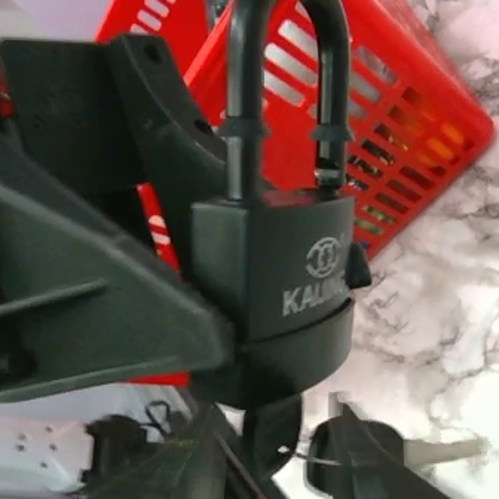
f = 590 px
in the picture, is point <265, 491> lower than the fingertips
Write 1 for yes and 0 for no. 1.
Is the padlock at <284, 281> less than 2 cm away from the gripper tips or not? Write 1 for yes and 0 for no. 0
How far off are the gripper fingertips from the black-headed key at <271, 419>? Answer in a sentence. The gap from the gripper tips to the black-headed key at <271, 419> is around 4 mm.
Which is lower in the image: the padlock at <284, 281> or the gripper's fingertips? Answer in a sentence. The gripper's fingertips are lower in the image.
